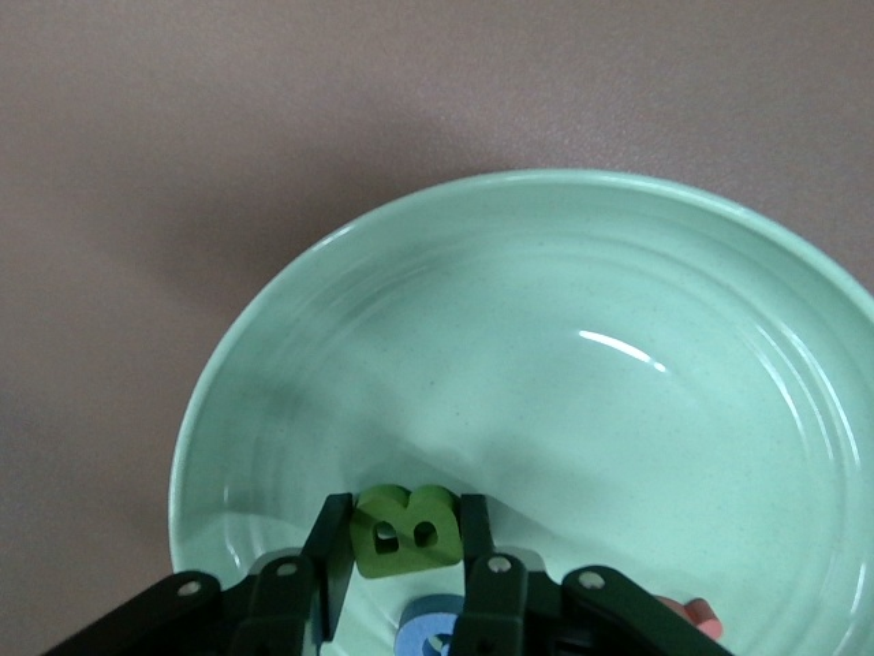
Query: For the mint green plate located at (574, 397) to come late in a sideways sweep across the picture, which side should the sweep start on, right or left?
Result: Left.
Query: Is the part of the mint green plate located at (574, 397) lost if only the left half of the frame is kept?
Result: Yes.
